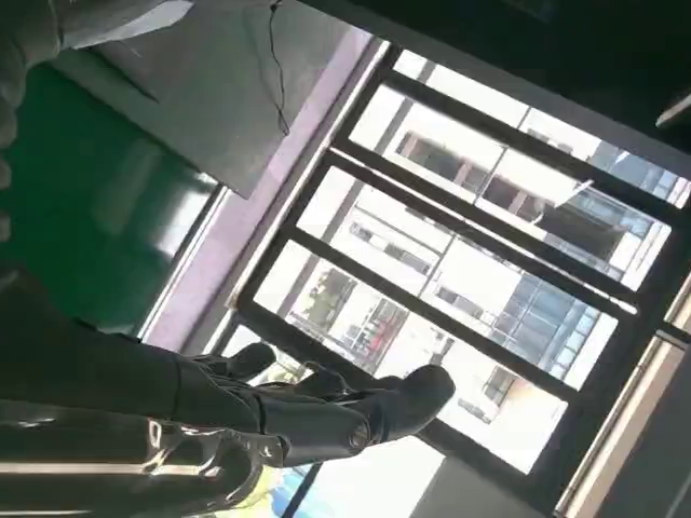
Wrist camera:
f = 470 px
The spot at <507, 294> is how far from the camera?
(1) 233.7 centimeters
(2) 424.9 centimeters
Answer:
(1)
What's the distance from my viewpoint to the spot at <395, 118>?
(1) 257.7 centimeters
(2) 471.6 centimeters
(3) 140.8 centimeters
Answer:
(1)
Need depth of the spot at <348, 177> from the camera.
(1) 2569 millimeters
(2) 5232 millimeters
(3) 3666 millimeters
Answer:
(1)
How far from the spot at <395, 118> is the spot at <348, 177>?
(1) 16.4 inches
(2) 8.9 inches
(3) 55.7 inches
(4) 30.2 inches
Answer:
(1)
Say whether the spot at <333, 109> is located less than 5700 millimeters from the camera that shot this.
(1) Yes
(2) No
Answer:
(1)
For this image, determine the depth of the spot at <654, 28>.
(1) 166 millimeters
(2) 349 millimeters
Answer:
(2)
